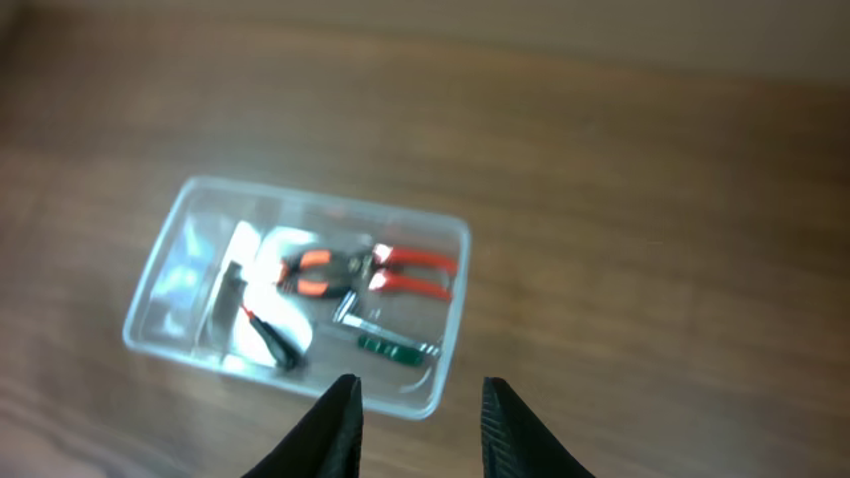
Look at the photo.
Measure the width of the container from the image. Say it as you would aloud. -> twenty-three centimetres
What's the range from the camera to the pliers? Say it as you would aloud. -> fifty centimetres
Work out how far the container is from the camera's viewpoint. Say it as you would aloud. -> fifty-three centimetres
